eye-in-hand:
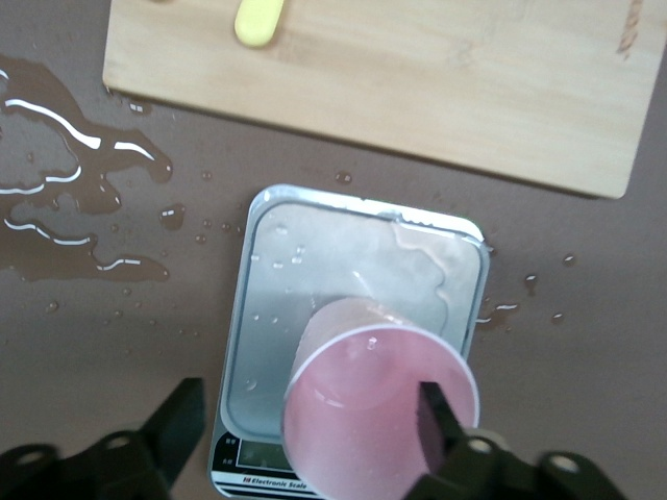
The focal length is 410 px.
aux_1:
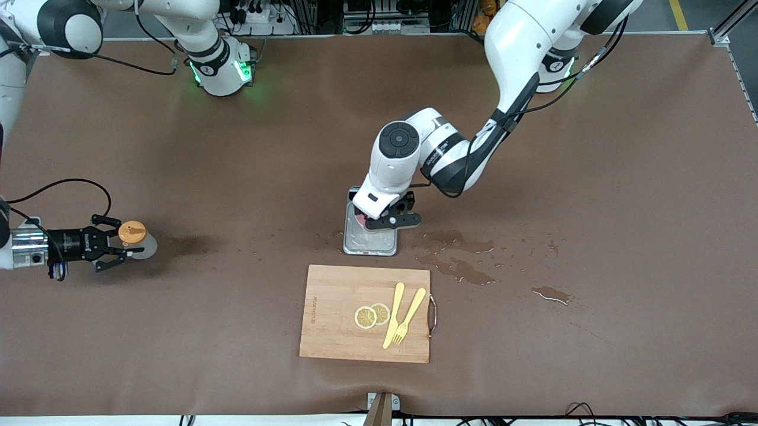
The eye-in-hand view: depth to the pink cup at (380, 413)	212 mm
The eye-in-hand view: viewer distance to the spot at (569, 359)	298 mm
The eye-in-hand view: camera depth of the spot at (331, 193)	261 mm
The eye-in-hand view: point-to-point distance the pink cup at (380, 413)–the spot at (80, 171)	226 mm
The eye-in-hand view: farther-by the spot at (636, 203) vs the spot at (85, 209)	40 mm
